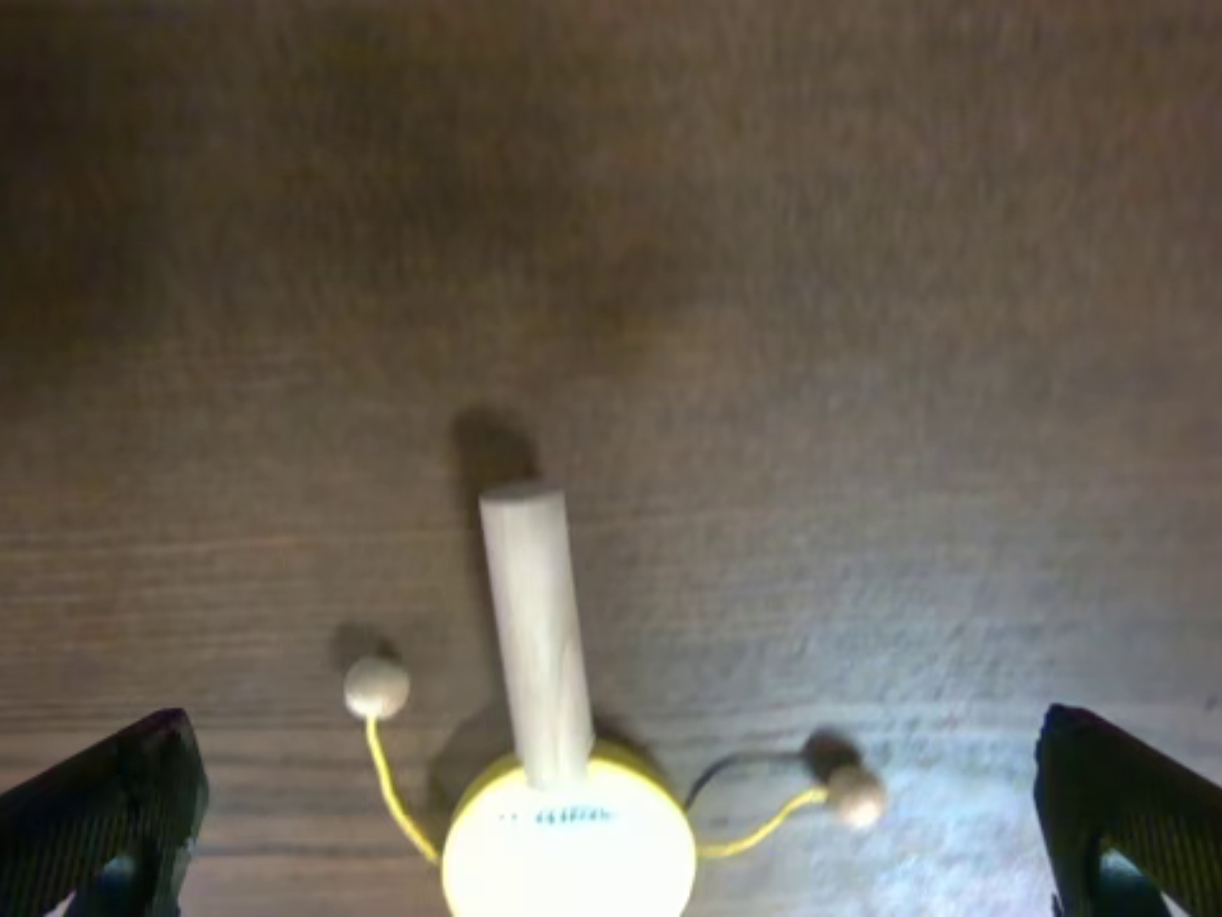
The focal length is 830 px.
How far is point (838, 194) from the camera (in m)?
0.157
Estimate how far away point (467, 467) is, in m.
0.162
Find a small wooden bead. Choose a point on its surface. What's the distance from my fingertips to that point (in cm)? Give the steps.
Where the fingertips would meet: pixel (596, 759), depth ≈ 9.5 cm
Small wooden bead: pixel (378, 678), depth ≈ 16.2 cm
Ahead = object depth - fingertip depth = 16.2 - 9.5 = 6.7 cm
Right of the fingertips ≈ -4.3 cm
Down from the fingertips ≈ 0.9 cm
Distance = √(ahead² + right² + down²) = √(6.7² + (-4.3)² + 0.9²) = 8.0 cm
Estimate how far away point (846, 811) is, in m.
0.167
